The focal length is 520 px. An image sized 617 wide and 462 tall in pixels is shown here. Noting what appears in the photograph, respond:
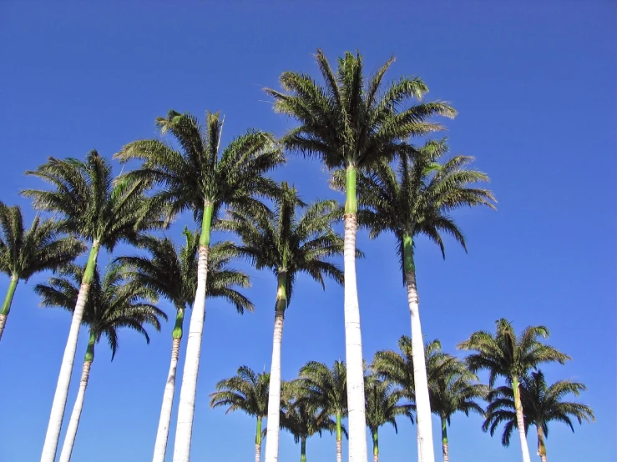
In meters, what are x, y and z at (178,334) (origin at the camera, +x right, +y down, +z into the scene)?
(-6.95, 5.55, 27.72)

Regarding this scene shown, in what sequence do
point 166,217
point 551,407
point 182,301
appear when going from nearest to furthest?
point 166,217 → point 182,301 → point 551,407

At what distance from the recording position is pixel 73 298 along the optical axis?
30375 millimetres

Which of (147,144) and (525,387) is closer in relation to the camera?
(147,144)

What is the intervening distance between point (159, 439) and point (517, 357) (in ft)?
78.7

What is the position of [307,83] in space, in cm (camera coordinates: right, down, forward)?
(-3, -543, 1912)

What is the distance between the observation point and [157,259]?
1107 inches

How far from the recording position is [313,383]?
4431 cm

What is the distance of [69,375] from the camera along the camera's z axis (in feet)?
76.3

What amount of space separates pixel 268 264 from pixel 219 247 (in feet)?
8.72

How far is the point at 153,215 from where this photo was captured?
2431 centimetres

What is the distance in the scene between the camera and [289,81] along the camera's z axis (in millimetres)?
19438

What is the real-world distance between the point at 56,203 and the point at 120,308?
8518mm

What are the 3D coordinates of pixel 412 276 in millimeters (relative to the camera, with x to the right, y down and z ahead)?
(4488, 1972, 22516)

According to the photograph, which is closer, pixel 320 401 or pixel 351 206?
pixel 351 206

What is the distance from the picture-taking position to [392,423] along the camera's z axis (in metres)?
47.5

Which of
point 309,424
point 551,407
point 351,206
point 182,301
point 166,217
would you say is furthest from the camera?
point 309,424

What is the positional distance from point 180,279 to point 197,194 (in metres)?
7.91

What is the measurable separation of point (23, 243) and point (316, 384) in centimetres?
2608

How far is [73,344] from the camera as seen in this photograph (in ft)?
77.6

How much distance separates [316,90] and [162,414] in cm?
1751

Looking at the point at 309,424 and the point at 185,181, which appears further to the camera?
the point at 309,424

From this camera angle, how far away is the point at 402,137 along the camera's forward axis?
2003cm
